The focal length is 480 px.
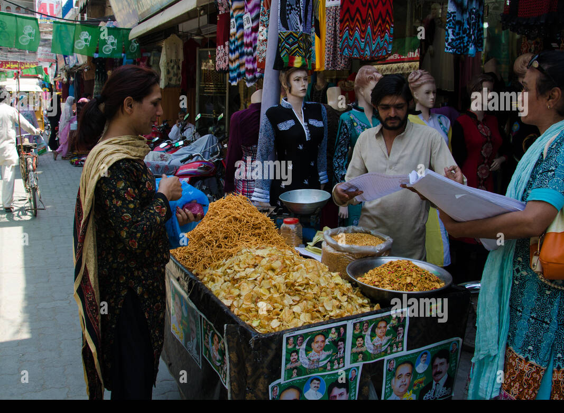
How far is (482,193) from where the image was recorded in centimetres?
187

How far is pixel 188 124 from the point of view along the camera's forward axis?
1069cm

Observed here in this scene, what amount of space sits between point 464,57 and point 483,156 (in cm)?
127

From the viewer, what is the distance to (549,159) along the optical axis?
186cm

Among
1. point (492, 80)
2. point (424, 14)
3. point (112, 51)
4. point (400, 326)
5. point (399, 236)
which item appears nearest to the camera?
point (400, 326)

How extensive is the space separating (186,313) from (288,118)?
184cm

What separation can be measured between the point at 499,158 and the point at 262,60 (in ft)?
9.24

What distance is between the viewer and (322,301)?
7.63 feet

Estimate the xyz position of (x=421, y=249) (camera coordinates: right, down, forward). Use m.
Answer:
(0.92, 0.29, 3.25)

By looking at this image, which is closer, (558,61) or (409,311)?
(558,61)

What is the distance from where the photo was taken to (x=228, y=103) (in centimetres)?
1042

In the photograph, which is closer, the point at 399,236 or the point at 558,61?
the point at 558,61

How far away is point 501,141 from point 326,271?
321 cm

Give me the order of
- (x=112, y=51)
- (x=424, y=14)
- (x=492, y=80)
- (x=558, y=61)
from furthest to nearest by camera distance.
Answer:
(x=112, y=51) → (x=424, y=14) → (x=492, y=80) → (x=558, y=61)

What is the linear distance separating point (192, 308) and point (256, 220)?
81 centimetres

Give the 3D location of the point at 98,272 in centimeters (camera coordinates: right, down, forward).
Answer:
(-82, 29, 214)

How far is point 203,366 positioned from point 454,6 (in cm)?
340

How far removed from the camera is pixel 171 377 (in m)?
3.71

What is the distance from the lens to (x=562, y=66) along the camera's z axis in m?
1.84

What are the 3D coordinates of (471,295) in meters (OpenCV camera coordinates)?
(0.95, 0.45, 2.49)

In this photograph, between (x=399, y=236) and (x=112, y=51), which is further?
(x=112, y=51)

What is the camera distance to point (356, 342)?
86.5 inches

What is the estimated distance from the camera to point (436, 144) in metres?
3.09
